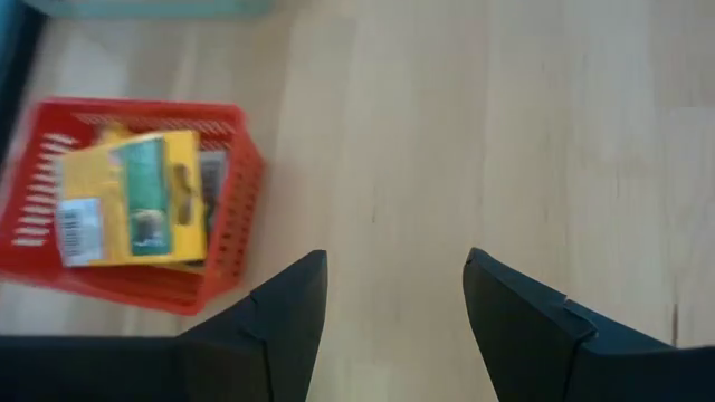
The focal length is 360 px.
The gripper's remaining advance to be level with the crayon boxes at pixel column 135, row 199 is 9.2 cm.
